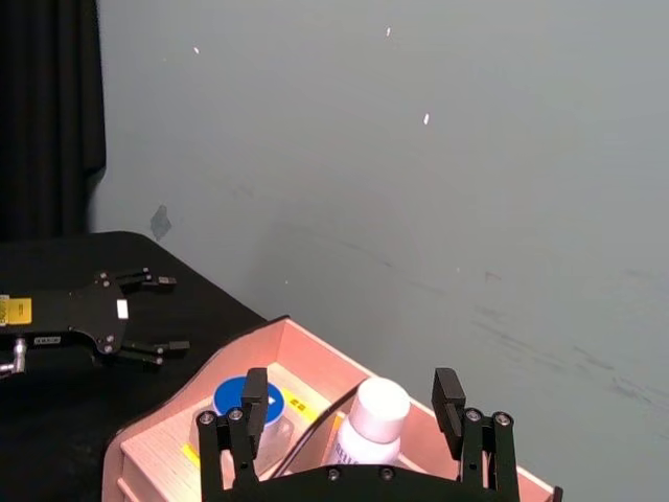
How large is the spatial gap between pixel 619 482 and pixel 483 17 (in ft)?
1.61

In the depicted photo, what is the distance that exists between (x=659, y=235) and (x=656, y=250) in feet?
0.04

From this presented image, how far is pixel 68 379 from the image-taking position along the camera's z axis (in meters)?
0.45

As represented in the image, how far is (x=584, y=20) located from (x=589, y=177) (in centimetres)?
14.1

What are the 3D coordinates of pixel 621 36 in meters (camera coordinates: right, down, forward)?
(0.252, -0.188, 0.356)

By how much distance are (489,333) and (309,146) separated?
0.34 m

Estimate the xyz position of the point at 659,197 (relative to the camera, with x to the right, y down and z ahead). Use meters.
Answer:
(0.288, -0.048, 0.359)

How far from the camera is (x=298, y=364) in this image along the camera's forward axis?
1.384ft

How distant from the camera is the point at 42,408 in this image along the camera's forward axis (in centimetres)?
41.1

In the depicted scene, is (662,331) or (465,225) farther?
(465,225)

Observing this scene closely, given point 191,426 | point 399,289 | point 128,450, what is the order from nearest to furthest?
point 128,450 < point 191,426 < point 399,289

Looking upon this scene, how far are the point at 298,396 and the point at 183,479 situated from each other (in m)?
0.13

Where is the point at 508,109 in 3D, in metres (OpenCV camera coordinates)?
(0.180, -0.145, 0.418)

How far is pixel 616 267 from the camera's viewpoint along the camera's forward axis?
0.39 meters

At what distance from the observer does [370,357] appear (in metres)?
0.57

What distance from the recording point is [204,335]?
0.60 meters

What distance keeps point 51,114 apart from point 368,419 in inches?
35.16

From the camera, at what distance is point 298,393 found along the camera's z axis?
1.326ft

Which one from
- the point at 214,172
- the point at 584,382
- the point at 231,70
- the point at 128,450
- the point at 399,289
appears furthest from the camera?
the point at 214,172

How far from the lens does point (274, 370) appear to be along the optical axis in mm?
427

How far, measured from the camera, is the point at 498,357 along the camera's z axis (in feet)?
1.53

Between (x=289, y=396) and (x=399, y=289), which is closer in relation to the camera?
(x=289, y=396)

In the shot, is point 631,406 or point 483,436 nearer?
point 483,436
